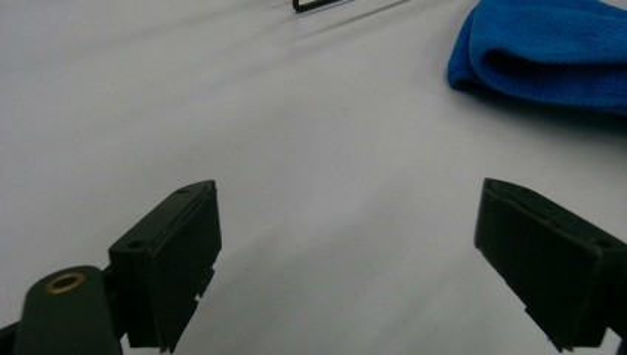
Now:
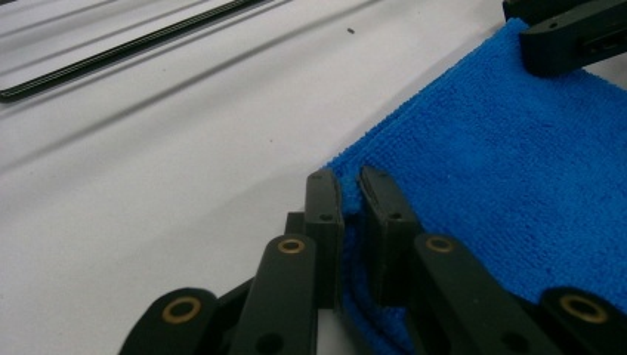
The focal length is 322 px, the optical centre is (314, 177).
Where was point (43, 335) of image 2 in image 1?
[348, 93]
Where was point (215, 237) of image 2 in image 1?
[414, 67]
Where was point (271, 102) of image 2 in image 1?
[423, 20]
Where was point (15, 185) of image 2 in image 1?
[312, 43]
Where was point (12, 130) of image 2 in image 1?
[301, 24]
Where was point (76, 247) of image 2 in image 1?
[349, 66]
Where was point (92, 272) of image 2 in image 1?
[360, 75]
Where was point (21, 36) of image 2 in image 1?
out of view
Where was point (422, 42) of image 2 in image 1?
out of view
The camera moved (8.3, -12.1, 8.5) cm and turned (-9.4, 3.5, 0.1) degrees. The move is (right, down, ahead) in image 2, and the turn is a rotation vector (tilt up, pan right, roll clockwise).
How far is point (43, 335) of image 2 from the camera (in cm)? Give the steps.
Same point in image 1: (348, 93)
Lens distortion: small
With the camera's turn undone = (348, 93) rotated by (9.4, -3.5, -0.1) degrees = (329, 34)
Parallax in y = 34 - 335 = -301 px
Pixels from centre = 34 - 177 = -143 px
Depth = (focal length × move down - pixels from centre × move ahead) / parallax = (322 × (-12.1) - (-143) × 8.5) / (-301) = (-3896.2 - (-1215.5)) / (-301) = -2680.7 / (-301) = 8.9 cm
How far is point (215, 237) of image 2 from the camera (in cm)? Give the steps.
Same point in image 1: (414, 67)
Lens distortion: small
With the camera's turn undone = (414, 67) rotated by (9.4, -3.5, -0.1) degrees = (399, 6)
Parallax in y = 6 - 237 = -231 px
Pixels from centre = 6 - 177 = -171 px
Depth = (focal length × move down - pixels from centre × move ahead) / parallax = (322 × (-12.1) - (-171) × 8.5) / (-231) = (-3896.2 - (-1453.5)) / (-231) = -2442.7 / (-231) = 10.6 cm
